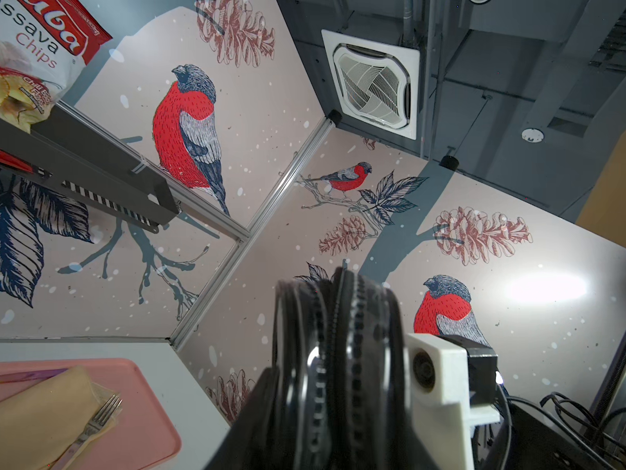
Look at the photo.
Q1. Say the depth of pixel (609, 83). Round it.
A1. ~153 cm

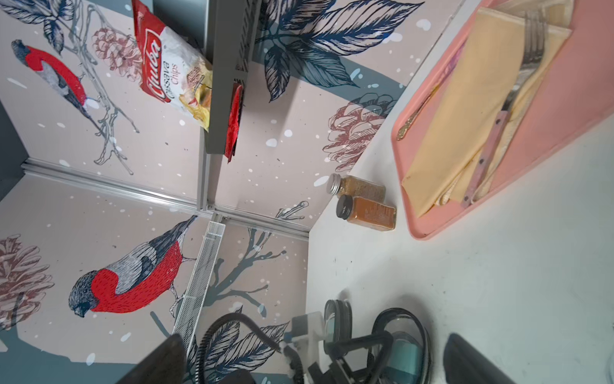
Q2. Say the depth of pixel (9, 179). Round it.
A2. ~78 cm

